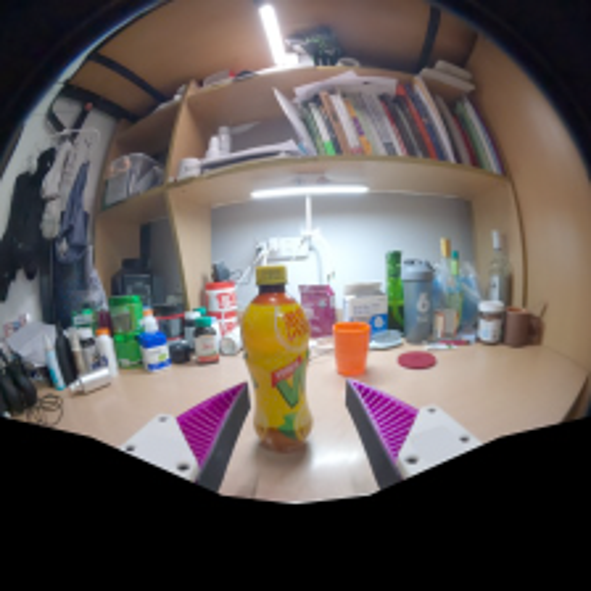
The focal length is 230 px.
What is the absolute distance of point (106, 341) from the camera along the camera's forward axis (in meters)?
0.366

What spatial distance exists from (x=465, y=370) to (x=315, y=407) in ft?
1.015

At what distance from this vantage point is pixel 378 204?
785mm

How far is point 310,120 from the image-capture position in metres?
0.500

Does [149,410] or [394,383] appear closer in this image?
[149,410]

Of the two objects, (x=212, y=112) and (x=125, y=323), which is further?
(x=212, y=112)

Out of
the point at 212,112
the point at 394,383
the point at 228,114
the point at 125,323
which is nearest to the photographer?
the point at 394,383

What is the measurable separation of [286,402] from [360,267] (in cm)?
69.3

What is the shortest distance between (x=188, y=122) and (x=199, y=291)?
0.577 meters

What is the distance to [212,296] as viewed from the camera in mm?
671

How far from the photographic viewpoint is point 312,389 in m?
0.380

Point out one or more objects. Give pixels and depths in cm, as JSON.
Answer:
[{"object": "orange cup", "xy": [352, 344], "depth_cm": 40.9}, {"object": "bottle", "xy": [275, 357], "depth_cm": 19.8}]

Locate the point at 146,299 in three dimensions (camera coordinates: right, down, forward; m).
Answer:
(-0.484, 0.017, 0.627)

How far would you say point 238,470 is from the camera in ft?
0.606

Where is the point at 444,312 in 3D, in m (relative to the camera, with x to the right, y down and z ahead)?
(0.384, 0.048, 0.509)

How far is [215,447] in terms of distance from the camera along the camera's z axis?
3.04 inches

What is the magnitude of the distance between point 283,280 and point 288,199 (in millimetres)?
709

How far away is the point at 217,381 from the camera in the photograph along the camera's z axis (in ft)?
1.362
